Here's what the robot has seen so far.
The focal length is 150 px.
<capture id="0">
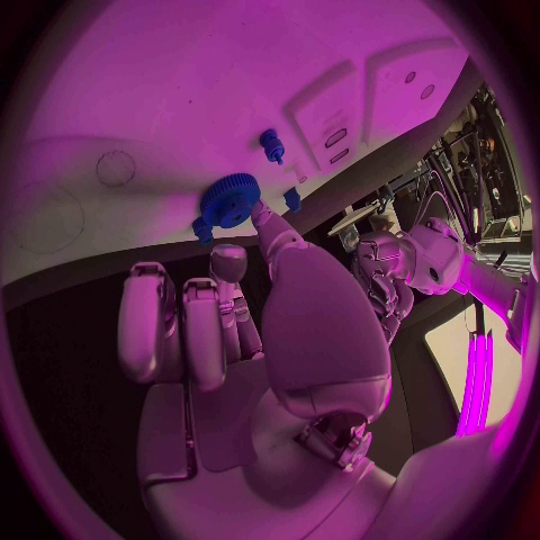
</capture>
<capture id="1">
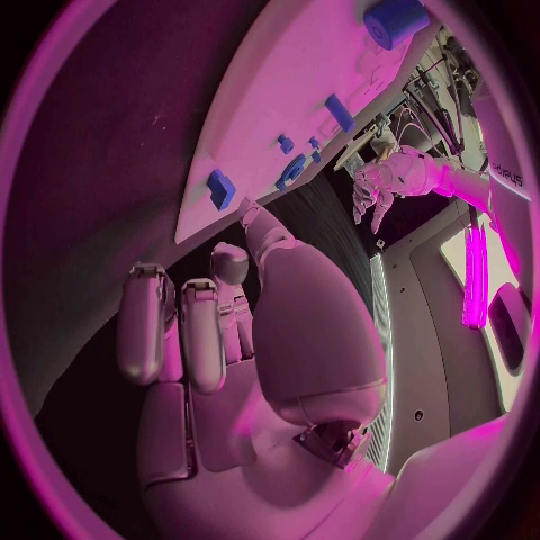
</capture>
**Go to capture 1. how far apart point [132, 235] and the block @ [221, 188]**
about 8.5 centimeters

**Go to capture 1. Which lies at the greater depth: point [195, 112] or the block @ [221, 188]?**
the block @ [221, 188]

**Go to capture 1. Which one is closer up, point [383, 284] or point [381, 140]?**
point [381, 140]

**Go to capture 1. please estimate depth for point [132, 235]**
about 9.8 centimeters

